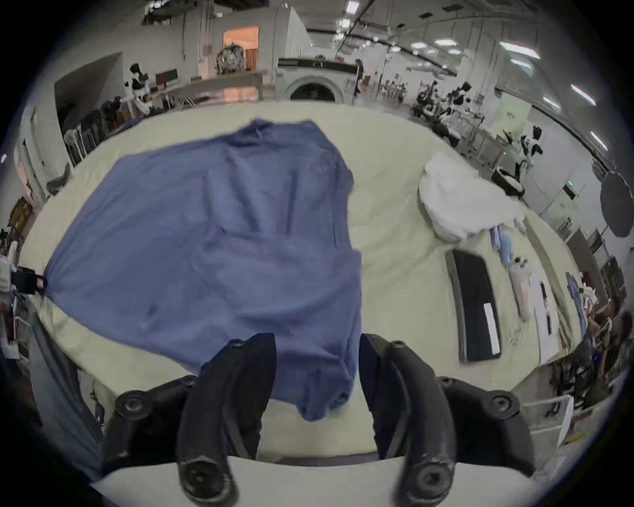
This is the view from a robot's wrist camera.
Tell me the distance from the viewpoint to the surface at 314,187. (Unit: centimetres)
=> The surface at 314,187 sits about 27.3 cm away.
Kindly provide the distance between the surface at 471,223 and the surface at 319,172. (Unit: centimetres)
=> Approximately 27.9 cm.
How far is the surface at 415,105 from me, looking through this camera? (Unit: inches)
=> Depth: 174.9 in.
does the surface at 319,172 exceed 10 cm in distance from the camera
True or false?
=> true
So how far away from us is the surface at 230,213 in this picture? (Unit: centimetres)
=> 23.3 cm or so.
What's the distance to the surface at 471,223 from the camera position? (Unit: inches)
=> It's 9.8 in away.
